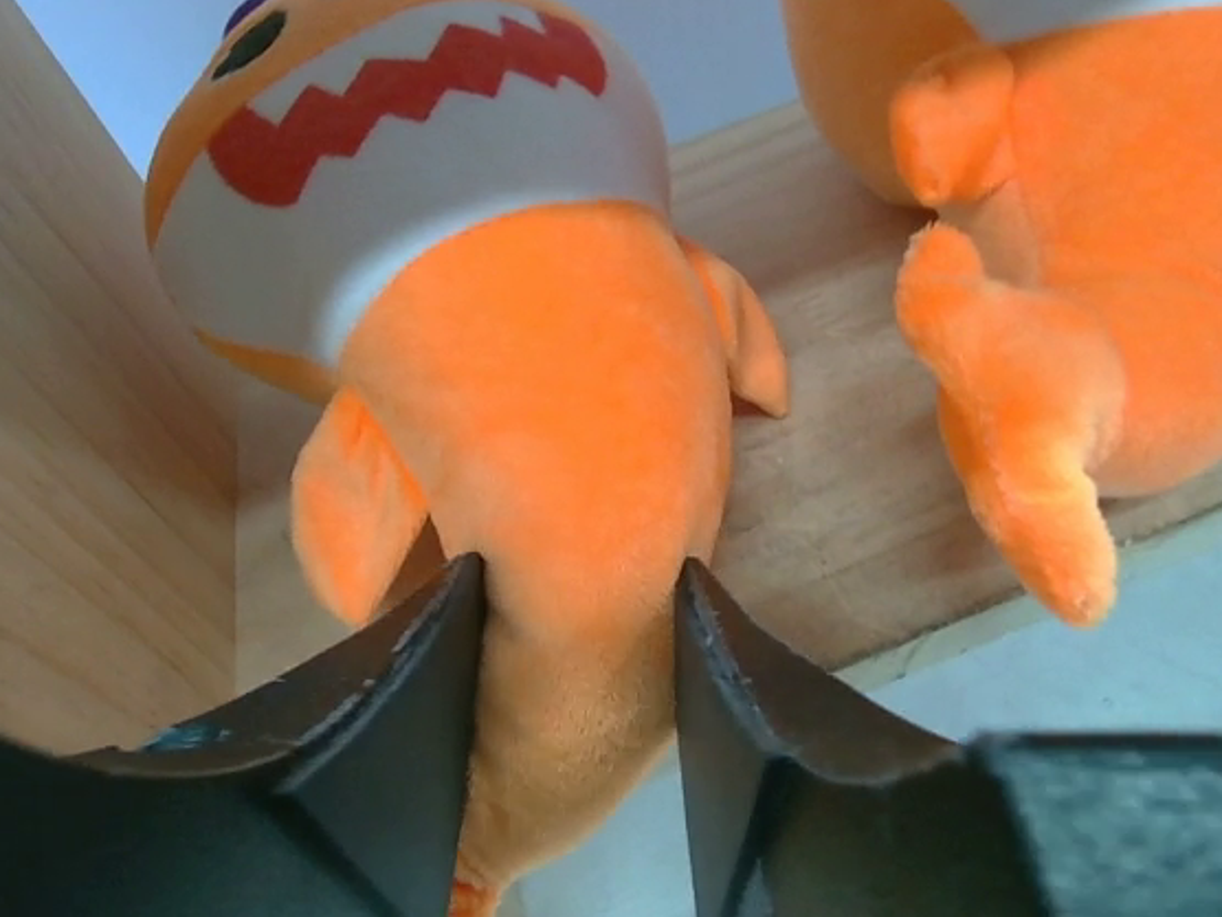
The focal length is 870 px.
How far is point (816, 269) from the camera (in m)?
0.235
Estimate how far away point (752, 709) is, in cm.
8.1
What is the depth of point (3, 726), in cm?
12.1
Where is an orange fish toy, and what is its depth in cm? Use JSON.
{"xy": [407, 183], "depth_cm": 15.1}
